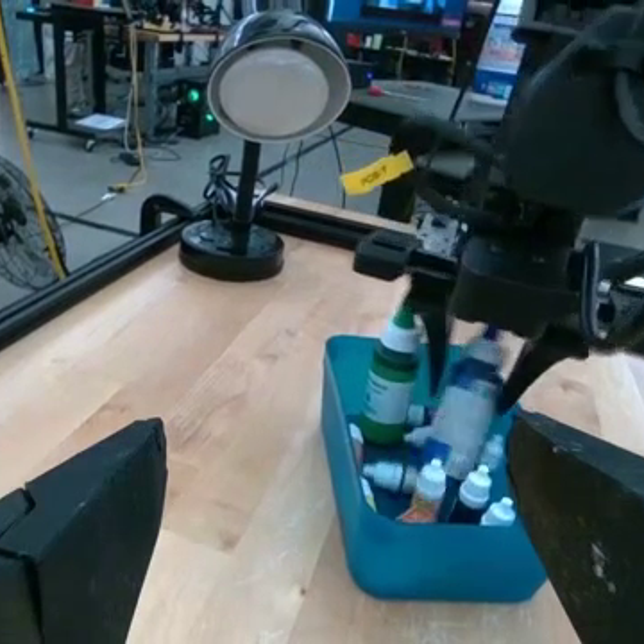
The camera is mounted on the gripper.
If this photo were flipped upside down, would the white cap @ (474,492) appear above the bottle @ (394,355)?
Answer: yes
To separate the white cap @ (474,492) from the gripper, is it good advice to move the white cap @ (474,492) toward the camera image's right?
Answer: yes
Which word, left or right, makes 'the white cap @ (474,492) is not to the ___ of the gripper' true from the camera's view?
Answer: left
